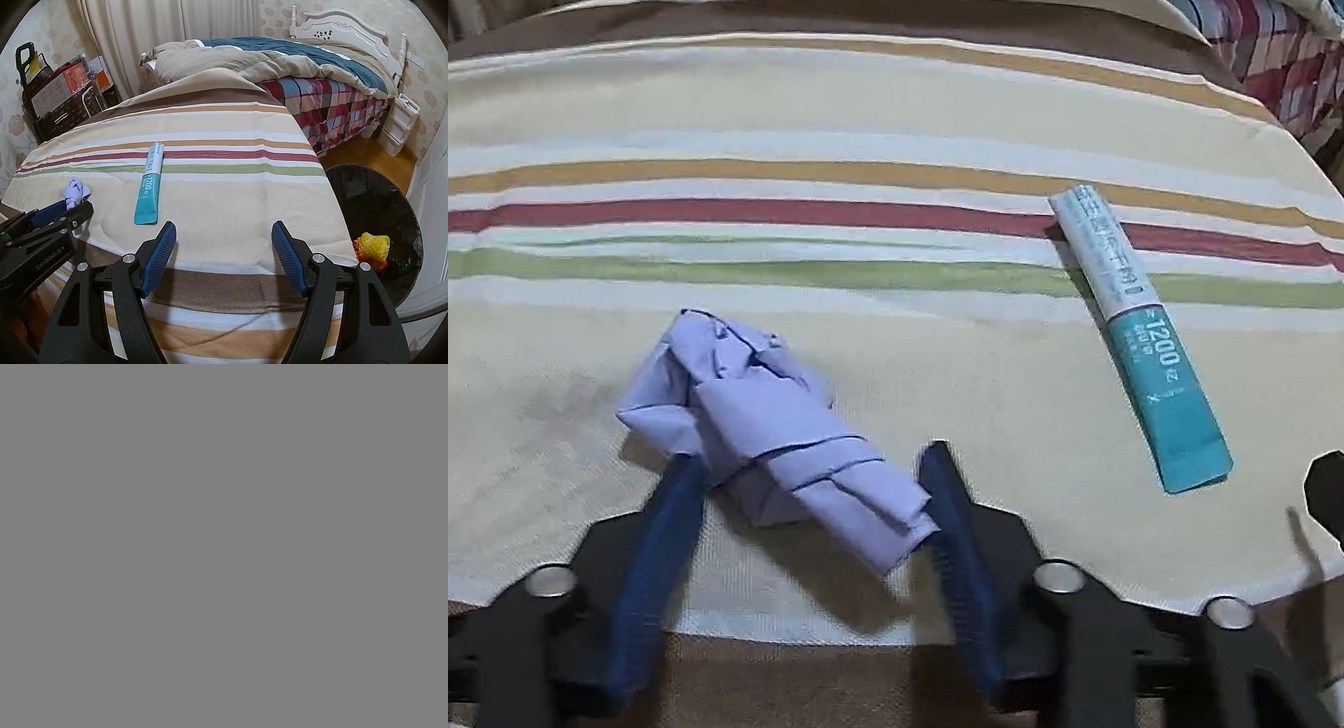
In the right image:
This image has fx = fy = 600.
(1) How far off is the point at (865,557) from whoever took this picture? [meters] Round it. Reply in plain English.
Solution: Relative to the camera, the point at (865,557) sits at a depth of 0.10 meters.
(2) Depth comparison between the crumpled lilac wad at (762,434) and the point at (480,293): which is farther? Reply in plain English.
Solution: Comparing the point at (480,293) and the crumpled lilac wad at (762,434), the more distant object is the point at (480,293).
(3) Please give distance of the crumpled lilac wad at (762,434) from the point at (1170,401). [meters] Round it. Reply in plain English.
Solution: The distance from the crumpled lilac wad at (762,434) to the point at (1170,401) is 0.10 meters.
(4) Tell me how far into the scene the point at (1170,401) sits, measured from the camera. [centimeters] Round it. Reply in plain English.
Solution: The point at (1170,401) is at a depth of 14 centimeters.
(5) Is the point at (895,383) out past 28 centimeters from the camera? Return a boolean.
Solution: false
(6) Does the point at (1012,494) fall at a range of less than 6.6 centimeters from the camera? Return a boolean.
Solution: false
